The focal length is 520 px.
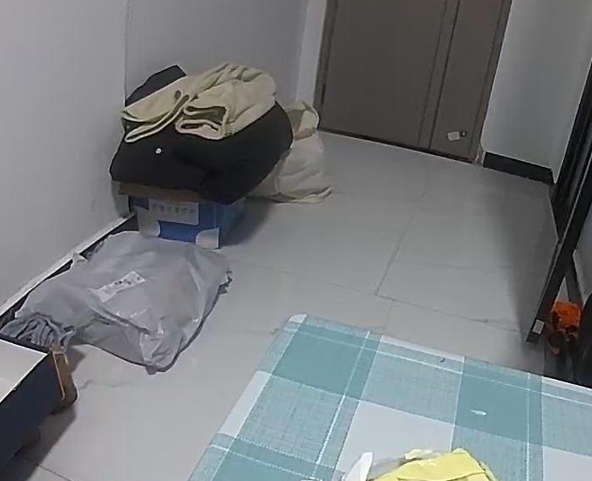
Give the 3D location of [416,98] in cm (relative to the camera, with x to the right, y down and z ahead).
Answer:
(55.3, -70.4, 243.8)

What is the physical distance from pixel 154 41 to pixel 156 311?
801mm

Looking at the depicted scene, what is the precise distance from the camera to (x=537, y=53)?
2.109 metres

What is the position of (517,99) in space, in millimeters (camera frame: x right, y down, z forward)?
(991, -699, 2239)

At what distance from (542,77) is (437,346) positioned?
1.643m

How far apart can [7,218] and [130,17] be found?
58.4 cm

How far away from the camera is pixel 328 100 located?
2603 mm

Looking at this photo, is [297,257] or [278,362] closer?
[278,362]

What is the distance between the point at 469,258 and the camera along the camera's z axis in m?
1.522

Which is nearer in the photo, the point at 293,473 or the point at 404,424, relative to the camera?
the point at 293,473

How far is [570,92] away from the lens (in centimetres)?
211.4

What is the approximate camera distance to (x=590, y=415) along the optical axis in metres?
0.361

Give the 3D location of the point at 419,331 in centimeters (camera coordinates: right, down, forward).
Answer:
(28.3, 20.7, 116.5)

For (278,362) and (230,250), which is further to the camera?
(230,250)

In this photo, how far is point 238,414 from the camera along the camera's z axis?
1.163 ft

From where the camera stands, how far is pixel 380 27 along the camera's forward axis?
2.360 metres

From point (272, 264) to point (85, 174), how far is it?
0.547m

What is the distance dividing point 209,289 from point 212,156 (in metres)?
0.303

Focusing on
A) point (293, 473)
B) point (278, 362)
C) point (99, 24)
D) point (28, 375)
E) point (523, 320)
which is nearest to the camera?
point (293, 473)

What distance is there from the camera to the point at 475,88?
230.5cm

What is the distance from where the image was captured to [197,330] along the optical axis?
1.110m

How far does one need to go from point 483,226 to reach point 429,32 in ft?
3.517

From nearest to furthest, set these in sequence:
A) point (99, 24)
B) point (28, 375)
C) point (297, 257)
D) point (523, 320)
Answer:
point (28, 375) → point (99, 24) → point (523, 320) → point (297, 257)
